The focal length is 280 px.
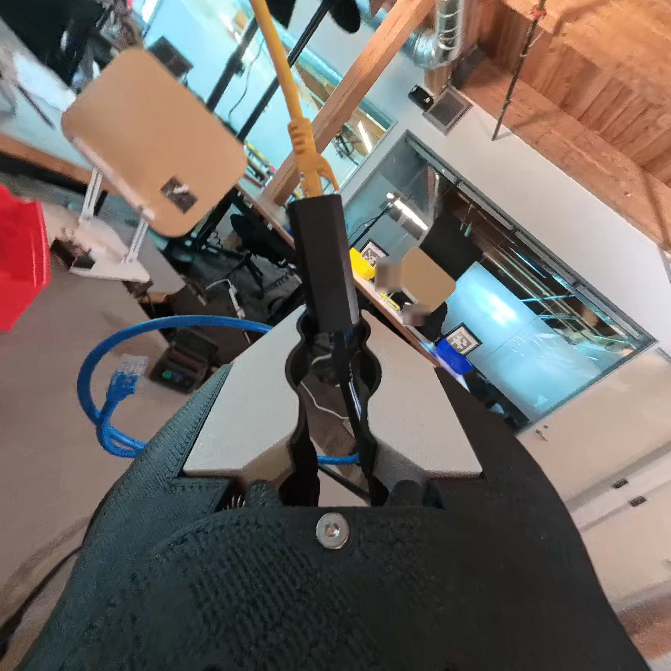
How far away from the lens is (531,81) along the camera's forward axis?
3.017 m

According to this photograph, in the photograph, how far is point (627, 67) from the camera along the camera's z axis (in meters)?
1.912

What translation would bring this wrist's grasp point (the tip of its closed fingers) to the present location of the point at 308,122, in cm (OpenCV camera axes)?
(-1.0, -6.6, -4.8)

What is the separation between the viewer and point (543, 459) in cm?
345.3

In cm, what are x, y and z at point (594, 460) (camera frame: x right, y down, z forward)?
(301.9, 145.5, 327.9)

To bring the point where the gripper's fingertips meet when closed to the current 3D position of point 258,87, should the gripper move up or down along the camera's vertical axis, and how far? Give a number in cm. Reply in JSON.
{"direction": "up", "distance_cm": 359.8}

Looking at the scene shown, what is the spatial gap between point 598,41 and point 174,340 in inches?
128.32

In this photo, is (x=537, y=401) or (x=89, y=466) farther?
(x=537, y=401)

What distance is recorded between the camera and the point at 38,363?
38.1 centimetres

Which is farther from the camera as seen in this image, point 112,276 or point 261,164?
point 261,164

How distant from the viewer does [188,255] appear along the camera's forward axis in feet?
7.305

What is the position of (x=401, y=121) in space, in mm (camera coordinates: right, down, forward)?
(844, -2731, 3586)

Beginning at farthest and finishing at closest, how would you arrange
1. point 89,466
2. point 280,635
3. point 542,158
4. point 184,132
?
point 542,158 → point 184,132 → point 89,466 → point 280,635

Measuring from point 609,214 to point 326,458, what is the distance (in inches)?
166.47

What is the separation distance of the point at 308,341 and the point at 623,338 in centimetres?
439.1

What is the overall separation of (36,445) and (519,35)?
4.408 meters

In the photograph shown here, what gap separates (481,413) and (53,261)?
0.730 m

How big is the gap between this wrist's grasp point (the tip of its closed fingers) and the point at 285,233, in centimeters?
184.9

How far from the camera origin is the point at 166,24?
413.6 centimetres

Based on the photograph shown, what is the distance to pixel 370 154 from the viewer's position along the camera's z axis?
375.3cm

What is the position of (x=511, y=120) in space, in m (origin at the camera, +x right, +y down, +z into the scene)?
(1.977, -2.421, 3.163)

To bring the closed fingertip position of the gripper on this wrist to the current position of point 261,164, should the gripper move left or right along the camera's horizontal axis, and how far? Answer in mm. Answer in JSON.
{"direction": "left", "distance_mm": 1110}

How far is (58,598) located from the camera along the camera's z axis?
0.257 m

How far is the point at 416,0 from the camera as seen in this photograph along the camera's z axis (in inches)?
88.89

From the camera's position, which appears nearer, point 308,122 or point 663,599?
point 308,122

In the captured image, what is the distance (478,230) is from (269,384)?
4.134 meters

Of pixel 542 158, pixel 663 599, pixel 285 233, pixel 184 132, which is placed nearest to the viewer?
pixel 184 132
